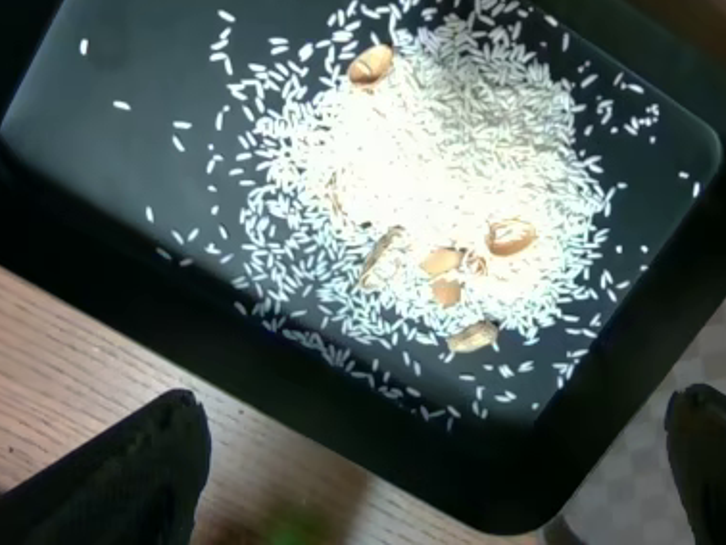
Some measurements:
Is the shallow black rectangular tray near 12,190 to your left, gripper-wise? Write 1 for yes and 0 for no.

1

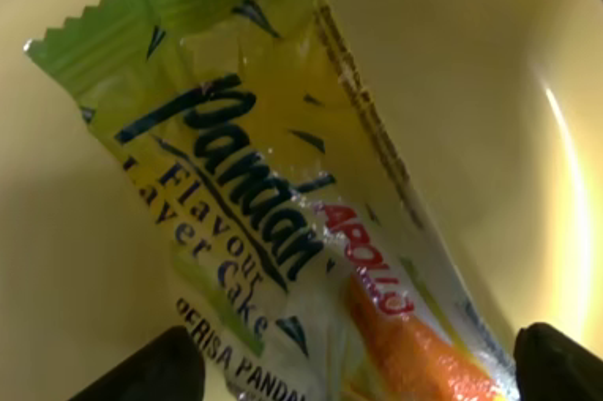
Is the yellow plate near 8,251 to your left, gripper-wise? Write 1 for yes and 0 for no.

1

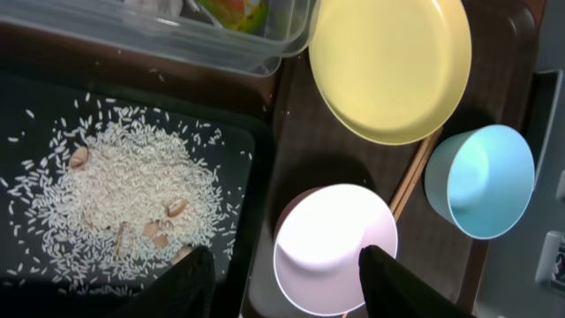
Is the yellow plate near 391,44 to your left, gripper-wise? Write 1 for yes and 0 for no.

0

